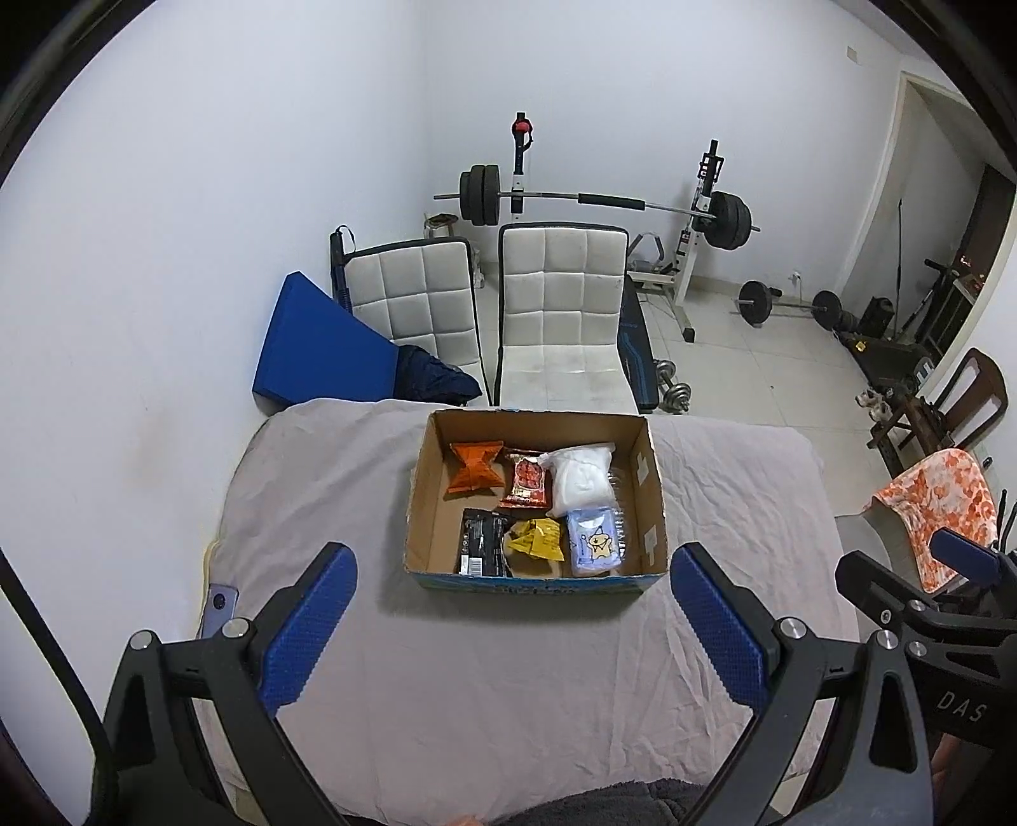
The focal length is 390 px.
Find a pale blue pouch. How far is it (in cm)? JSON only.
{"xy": [594, 542], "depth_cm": 53.3}
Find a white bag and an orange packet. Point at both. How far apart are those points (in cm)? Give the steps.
White bag: pixel (580, 477), depth ~ 56.6 cm
Orange packet: pixel (475, 467), depth ~ 58.6 cm
Gap in the image plane ~ 15.6 cm
Depth gap = 58.6 - 56.6 = 2.0 cm
Total distance = sqrt(gap in the image plane**2 + depth gap**2) = sqrt(15.6**2 + 2.0**2) = 15.7 cm
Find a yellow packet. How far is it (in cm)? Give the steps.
Position in the image: (538, 541)
Opposite edges: (533, 559), (539, 518)
Span in pixels = sqrt((539 - 533)**2 + (559 - 518)**2) = 41 px
Real span ~ 5.8 cm
Distance = focal length * real span / span in pixels = 390 * 5.8 / 41 = 55.2 cm
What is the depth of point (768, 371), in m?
1.86
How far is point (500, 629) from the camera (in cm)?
48.8
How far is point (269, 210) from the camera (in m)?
0.61
